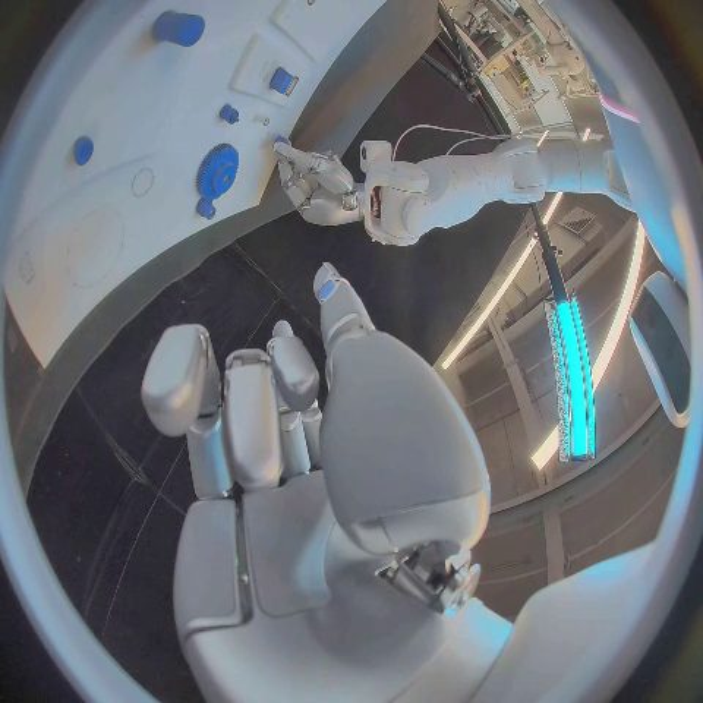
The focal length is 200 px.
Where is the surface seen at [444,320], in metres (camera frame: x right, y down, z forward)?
(0.660, -0.168, 1.212)

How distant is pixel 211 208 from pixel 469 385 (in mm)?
3237

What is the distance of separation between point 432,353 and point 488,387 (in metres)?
1.84

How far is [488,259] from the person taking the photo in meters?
1.07

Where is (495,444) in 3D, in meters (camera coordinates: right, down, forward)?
(1.996, 0.991, 2.060)

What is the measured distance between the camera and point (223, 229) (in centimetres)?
28.1

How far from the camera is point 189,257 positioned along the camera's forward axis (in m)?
0.24

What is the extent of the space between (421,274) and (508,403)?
229.3 cm

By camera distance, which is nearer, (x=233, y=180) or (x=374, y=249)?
(x=233, y=180)

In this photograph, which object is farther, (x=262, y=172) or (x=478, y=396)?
(x=478, y=396)

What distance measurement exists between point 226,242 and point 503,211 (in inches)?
60.52

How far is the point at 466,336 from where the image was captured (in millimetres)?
2249

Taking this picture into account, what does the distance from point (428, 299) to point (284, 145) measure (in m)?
1.11

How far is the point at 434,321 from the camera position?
121.1cm

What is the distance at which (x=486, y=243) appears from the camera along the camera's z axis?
1.03m

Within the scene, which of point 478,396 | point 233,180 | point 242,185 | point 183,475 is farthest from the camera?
point 478,396

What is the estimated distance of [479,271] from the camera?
1.10m

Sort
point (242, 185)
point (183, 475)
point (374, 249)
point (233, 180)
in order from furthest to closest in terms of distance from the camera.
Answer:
point (374, 249) > point (183, 475) > point (242, 185) > point (233, 180)

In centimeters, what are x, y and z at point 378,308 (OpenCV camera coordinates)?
(19.7, -20.5, 114.7)

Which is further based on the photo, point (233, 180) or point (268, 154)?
point (268, 154)

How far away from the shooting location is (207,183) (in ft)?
0.54

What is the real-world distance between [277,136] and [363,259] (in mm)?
835

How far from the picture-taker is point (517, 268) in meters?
1.79
